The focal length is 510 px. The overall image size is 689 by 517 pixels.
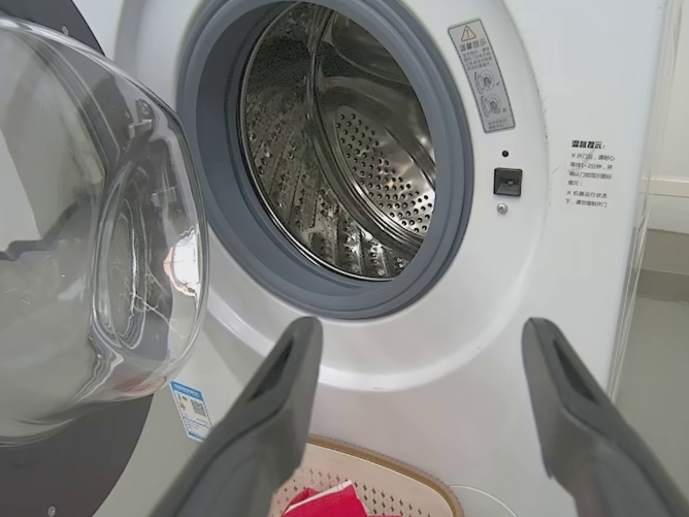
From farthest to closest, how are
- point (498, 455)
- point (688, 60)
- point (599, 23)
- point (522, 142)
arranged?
point (688, 60), point (498, 455), point (522, 142), point (599, 23)

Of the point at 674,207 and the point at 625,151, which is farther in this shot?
the point at 674,207

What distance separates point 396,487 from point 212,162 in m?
0.40

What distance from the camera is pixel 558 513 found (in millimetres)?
449

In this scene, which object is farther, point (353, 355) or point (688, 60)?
point (688, 60)

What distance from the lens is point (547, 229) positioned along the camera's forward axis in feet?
1.17

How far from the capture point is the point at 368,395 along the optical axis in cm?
52.1

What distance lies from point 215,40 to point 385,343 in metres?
0.32

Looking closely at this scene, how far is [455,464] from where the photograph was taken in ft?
1.62

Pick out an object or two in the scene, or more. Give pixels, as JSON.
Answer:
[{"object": "drum", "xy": [346, 149]}]

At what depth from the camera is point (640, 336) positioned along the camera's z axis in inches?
36.49

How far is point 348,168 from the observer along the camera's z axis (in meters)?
0.85

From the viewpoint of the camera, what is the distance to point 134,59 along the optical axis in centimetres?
54.8

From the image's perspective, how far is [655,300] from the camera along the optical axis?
105.2 cm

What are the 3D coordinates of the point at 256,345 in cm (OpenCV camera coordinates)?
(-10.2, 10.1, 59.6)

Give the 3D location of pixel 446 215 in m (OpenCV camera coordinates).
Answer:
(0.082, -0.035, 0.411)

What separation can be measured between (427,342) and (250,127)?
12.56 inches

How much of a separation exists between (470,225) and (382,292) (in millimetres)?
115
